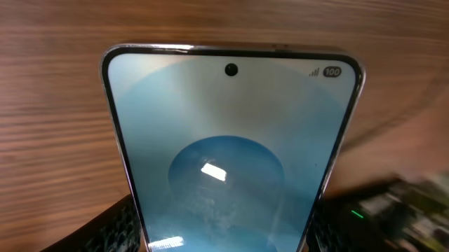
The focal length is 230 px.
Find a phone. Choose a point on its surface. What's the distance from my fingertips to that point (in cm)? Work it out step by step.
Where the fingertips would meet: at (222, 206), depth ≈ 9.5 cm
Phone: at (231, 115), depth ≈ 7.0 cm
Forward = object depth - fingertip depth = 7.0 - 9.5 = -2.5 cm
Right of the fingertips ≈ 0.3 cm
Down from the fingertips ≈ -3.7 cm
Straight-line distance = √(forward² + right² + down²) = √((-2.5)² + 0.3² + (-3.7)²) = 4.5 cm
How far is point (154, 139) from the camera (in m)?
0.073
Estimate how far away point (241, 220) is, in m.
0.092
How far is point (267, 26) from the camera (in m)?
0.123
